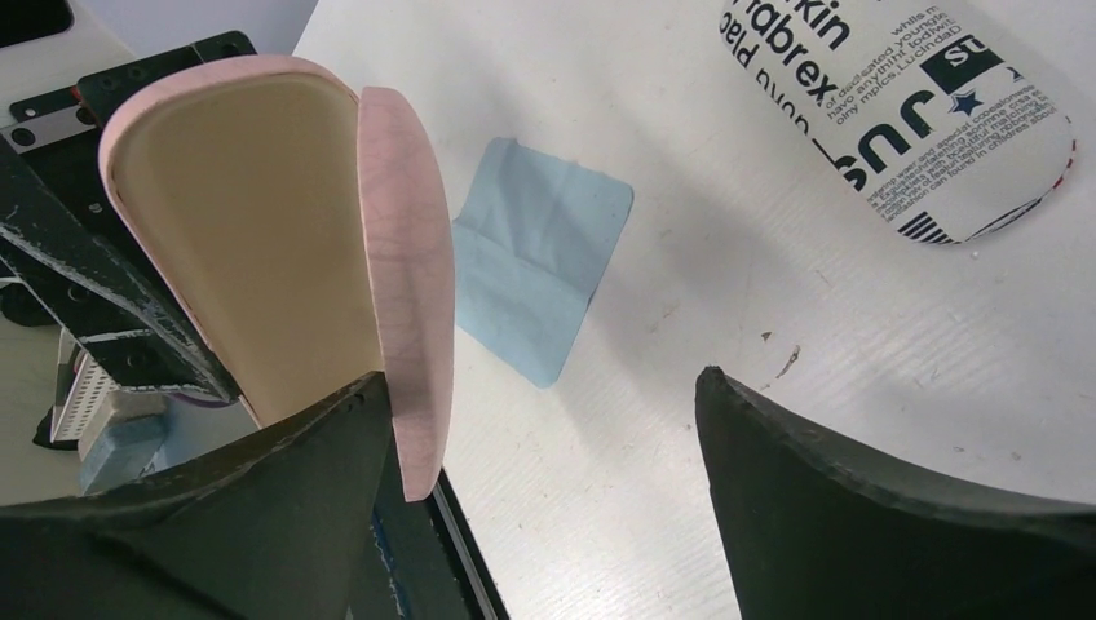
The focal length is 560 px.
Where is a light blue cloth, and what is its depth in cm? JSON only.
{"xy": [538, 226], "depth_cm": 36.5}
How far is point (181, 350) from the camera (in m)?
0.18
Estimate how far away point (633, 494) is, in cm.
30.1
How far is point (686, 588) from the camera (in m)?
0.28
